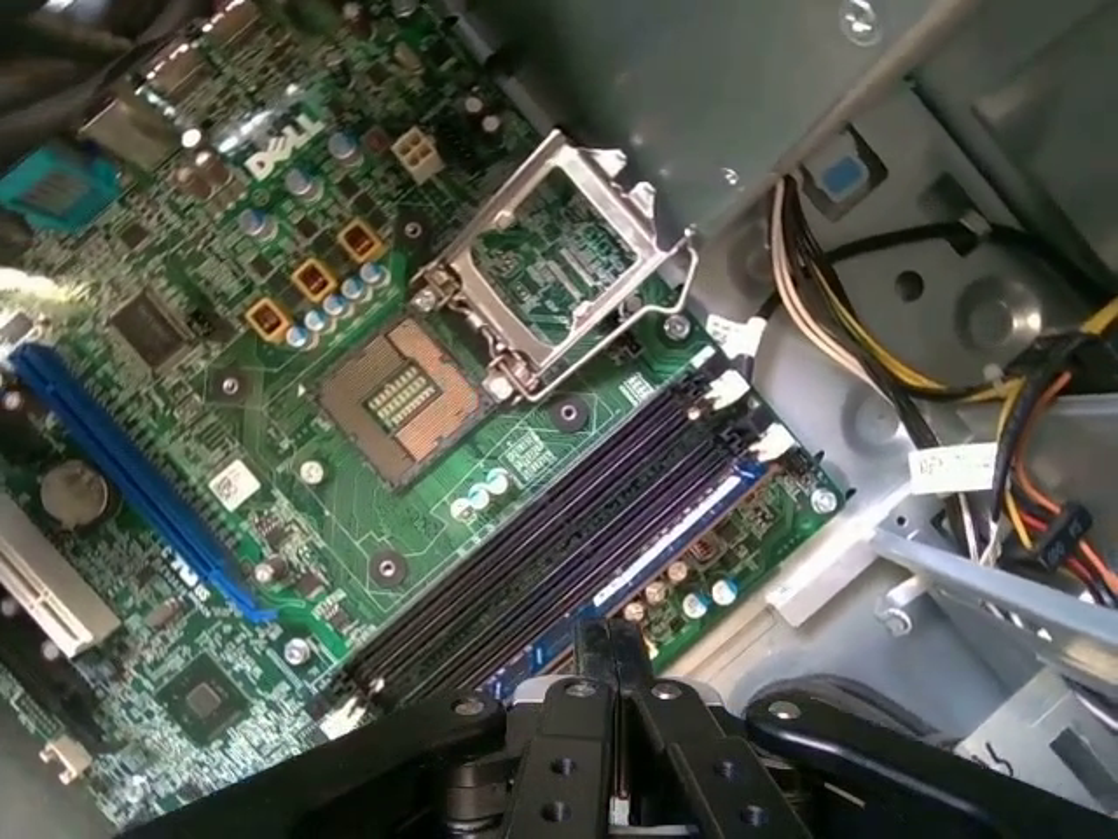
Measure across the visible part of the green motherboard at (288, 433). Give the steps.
True span ≈ 15.4 cm
Opposite edges: (86, 231), (437, 582)
Span in the image = √((437 - 86)² + (582 - 231)²) = 496 px
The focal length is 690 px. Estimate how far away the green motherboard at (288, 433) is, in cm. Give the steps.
Depth = focal length × true span / span in the image = 690 × 15.4 / 496 = 21.4 cm
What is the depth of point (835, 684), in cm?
22.9
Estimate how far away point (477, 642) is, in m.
0.212
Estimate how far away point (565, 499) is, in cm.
21.1
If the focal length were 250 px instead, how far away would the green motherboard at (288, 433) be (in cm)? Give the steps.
Depth = focal length × true span / span in the image = 250 × 15.4 / 496 = 7.8 cm
